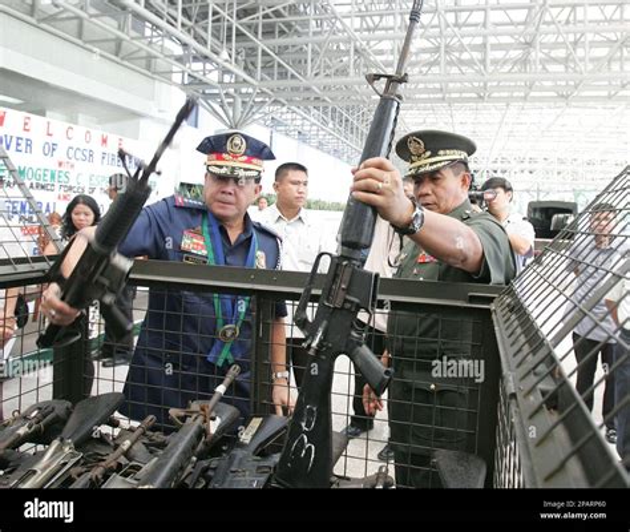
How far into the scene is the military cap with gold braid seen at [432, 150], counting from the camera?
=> 2.67 m
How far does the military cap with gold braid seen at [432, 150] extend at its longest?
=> 0.26 m
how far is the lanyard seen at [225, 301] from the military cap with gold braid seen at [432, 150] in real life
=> 0.83 m
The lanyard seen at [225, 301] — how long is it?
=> 0.49 m
